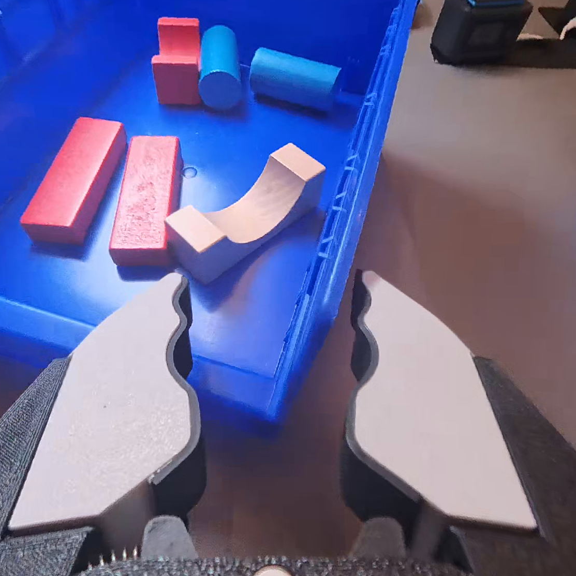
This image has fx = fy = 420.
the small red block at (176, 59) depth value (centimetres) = 28.4
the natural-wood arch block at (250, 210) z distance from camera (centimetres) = 24.0
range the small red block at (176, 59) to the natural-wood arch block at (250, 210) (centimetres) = 12.9
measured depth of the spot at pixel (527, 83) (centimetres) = 43.2
